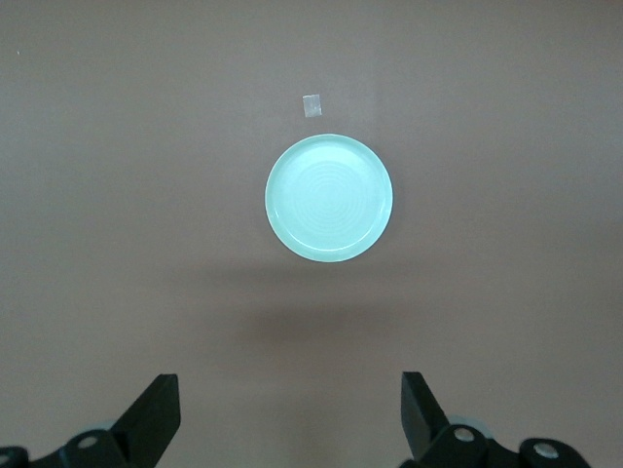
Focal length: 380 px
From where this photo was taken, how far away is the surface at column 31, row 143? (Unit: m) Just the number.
0.553
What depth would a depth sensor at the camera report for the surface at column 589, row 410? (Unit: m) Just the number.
0.606
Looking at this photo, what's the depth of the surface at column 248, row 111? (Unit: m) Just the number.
0.542
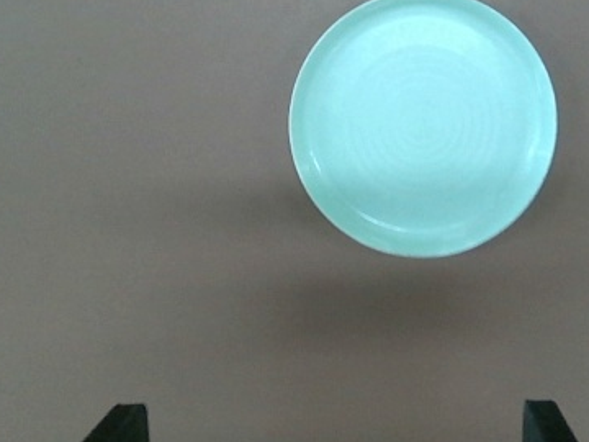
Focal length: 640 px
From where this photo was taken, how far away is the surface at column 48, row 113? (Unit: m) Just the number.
0.479
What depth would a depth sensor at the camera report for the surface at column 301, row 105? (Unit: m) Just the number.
0.444
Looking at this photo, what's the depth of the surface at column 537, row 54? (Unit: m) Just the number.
0.406
